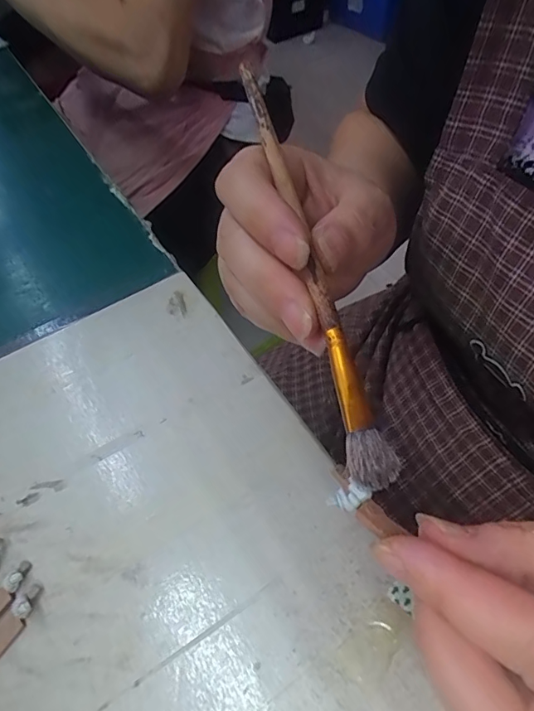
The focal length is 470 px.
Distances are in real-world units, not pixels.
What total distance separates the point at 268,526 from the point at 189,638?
5.9cm

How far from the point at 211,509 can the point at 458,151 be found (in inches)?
8.72

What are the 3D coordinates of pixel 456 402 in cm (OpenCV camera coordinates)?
(12.6, 3.1, 31.4)

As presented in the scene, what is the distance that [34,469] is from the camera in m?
0.261

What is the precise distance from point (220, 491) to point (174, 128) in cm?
61.3

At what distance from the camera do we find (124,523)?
0.242 metres

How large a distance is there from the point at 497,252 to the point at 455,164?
52 millimetres

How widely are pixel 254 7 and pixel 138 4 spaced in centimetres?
25.3

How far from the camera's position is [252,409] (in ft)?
0.896

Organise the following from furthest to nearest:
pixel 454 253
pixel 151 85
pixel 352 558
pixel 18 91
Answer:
pixel 18 91
pixel 151 85
pixel 454 253
pixel 352 558

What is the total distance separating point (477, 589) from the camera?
11.5 cm

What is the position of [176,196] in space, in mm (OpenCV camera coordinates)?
(-134, -233, 696)

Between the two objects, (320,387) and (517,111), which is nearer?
(517,111)

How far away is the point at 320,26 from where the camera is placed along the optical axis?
2.089 meters

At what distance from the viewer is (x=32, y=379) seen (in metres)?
0.299

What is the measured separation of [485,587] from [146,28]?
556 mm

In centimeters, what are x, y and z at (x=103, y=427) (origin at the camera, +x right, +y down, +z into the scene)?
(-9.5, 4.2, 27.4)

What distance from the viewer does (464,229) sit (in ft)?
0.797

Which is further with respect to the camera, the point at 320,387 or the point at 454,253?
the point at 320,387

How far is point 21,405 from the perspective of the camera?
11.35 inches

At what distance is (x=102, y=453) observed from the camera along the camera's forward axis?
26.4 cm

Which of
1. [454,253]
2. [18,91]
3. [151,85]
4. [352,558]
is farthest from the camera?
[18,91]

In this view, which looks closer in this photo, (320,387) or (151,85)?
(320,387)
